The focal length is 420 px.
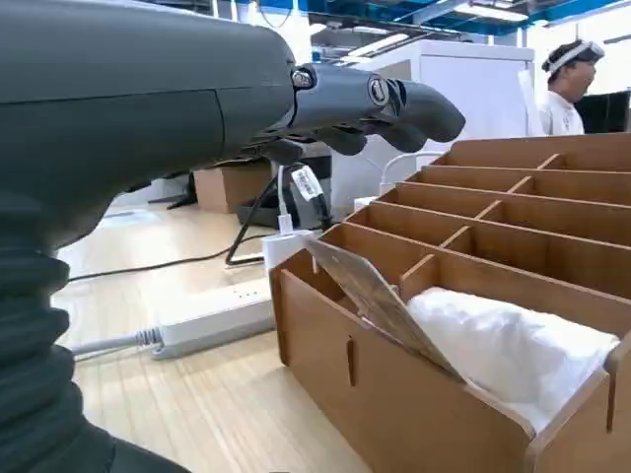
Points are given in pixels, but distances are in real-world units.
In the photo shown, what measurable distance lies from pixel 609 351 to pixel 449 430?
0.178 feet

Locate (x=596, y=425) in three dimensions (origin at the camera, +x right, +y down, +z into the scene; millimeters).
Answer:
(77, 52, 108)

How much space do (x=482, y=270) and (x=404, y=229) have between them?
0.084m

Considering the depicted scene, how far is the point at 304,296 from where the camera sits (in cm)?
23.4

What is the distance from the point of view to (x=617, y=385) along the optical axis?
0.354 feet

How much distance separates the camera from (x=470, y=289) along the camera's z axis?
0.177 m

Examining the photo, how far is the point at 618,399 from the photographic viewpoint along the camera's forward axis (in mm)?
110

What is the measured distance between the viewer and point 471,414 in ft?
0.394

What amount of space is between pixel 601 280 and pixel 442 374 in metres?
0.072

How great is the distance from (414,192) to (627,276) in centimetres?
14.6

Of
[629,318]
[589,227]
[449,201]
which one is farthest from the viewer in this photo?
[449,201]

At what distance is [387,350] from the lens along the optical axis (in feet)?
0.515

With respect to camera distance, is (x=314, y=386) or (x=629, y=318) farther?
(x=314, y=386)

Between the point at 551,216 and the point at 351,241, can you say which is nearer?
the point at 551,216

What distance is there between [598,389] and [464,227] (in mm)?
108

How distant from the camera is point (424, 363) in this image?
137 mm

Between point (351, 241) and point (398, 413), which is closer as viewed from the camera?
point (398, 413)

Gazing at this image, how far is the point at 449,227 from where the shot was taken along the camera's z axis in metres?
0.214

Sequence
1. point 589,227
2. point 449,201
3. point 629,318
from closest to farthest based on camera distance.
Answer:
point 629,318, point 589,227, point 449,201

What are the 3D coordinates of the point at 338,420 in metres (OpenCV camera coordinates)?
(0.012, 0.094, 0.214)

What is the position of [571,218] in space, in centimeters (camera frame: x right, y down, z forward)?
(11.2, -0.8, 17.4)

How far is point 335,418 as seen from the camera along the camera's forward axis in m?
0.218

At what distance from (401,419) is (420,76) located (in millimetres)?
415
